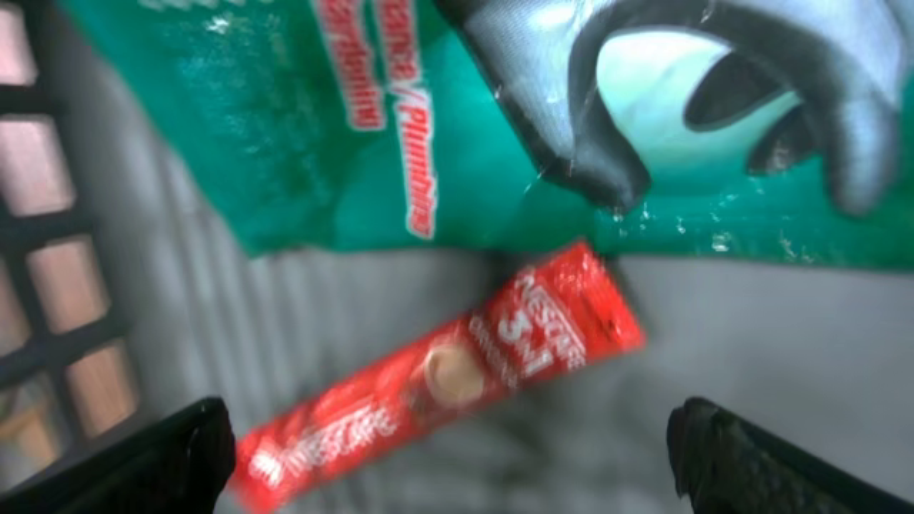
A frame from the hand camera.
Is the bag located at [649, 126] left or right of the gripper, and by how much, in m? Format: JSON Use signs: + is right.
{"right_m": 0.044}
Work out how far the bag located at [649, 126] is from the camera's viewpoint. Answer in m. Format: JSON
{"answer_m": 0.104}
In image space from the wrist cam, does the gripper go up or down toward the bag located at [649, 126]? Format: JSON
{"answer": "up"}
